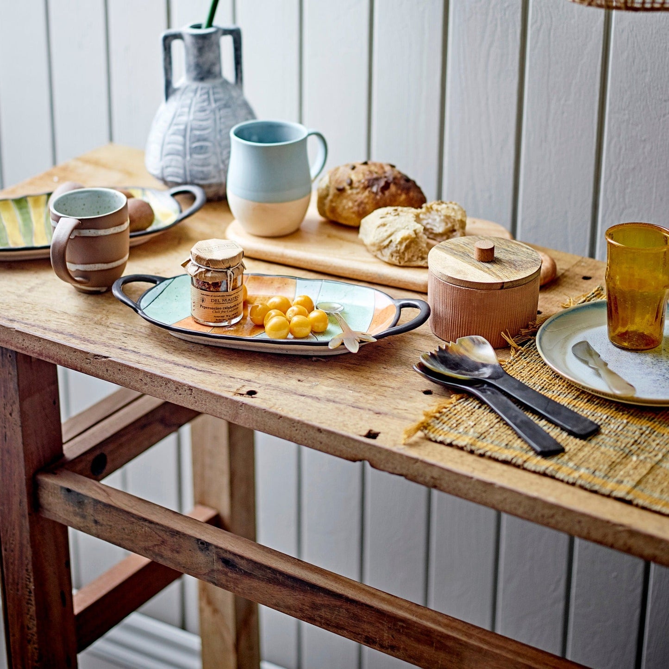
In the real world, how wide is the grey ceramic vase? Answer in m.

0.12 meters.

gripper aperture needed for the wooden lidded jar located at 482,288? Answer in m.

0.12 meters.

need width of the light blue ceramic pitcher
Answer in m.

0.14 meters.

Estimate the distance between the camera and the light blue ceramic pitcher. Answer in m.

1.53 meters.

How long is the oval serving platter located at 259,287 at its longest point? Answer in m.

0.34 meters.

